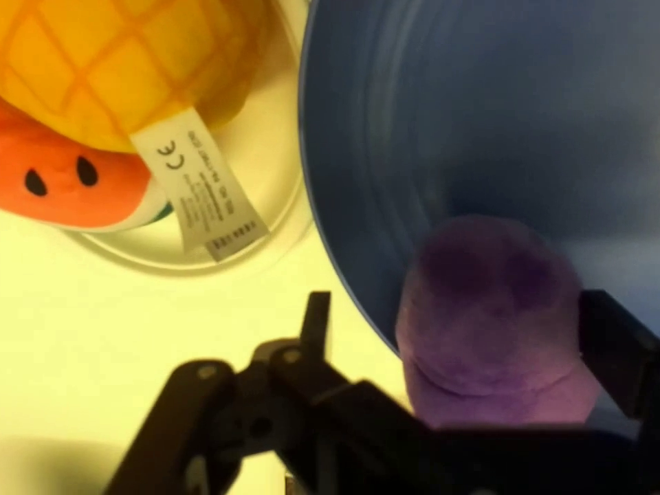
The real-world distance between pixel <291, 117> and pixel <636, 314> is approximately 0.160 metres.
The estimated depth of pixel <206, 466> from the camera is 0.096 metres.
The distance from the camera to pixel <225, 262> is 0.253 metres.
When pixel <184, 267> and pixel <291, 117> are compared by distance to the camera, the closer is pixel <291, 117>.
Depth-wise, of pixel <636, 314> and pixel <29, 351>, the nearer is pixel <636, 314>.
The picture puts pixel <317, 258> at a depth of 0.235 metres.
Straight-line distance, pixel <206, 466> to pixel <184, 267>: 0.176 metres.
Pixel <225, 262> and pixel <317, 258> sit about 0.050 metres from each other.
